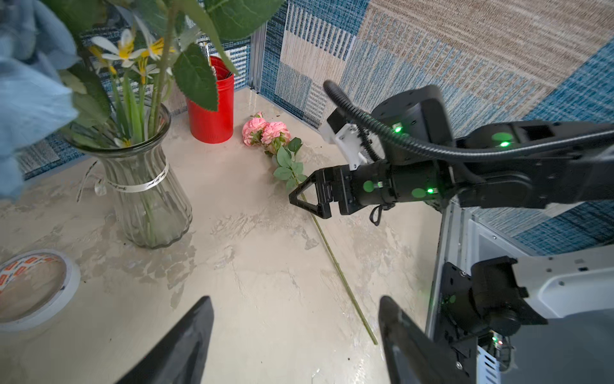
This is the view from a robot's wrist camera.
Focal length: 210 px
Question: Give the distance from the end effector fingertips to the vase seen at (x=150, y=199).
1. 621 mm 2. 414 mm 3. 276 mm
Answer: 3.

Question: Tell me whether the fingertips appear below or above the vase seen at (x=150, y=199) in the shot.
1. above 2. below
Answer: 2.

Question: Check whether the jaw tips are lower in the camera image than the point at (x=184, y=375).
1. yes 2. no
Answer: 2.

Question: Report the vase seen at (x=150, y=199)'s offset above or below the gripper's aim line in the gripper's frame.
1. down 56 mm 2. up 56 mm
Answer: 1.

